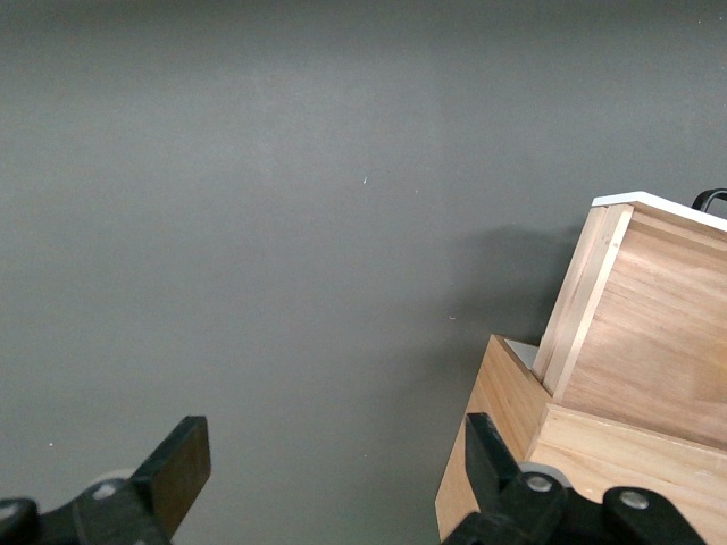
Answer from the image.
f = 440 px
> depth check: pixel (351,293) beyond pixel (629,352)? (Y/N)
Y
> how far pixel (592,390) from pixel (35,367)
71.6cm
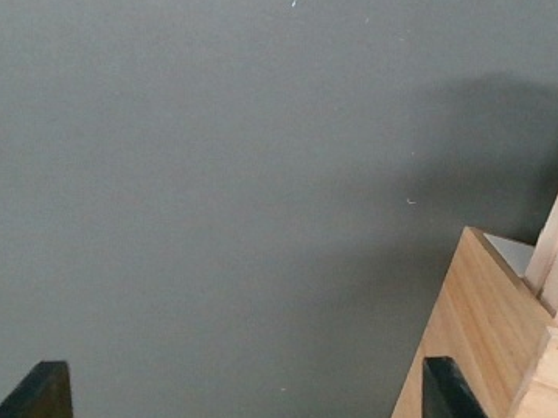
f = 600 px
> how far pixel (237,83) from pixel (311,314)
23.3cm
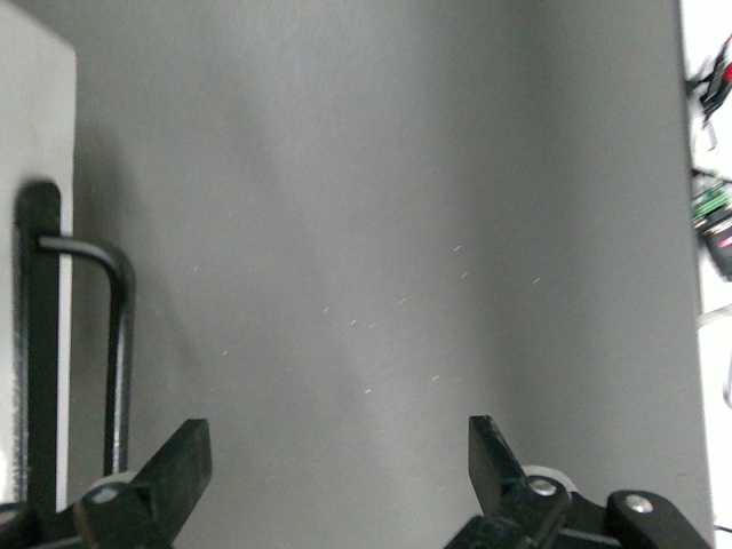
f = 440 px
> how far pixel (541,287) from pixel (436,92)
17.8cm
